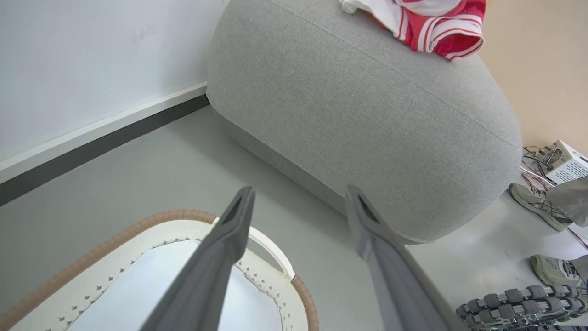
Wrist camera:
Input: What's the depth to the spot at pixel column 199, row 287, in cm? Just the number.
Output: 6.1
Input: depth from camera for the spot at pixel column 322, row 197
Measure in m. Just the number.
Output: 0.477
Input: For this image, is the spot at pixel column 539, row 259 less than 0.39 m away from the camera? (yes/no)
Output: no
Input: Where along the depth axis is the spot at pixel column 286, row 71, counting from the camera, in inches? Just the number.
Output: 13.8
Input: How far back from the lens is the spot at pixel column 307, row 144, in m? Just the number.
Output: 0.399
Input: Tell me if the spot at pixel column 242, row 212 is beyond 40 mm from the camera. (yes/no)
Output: yes
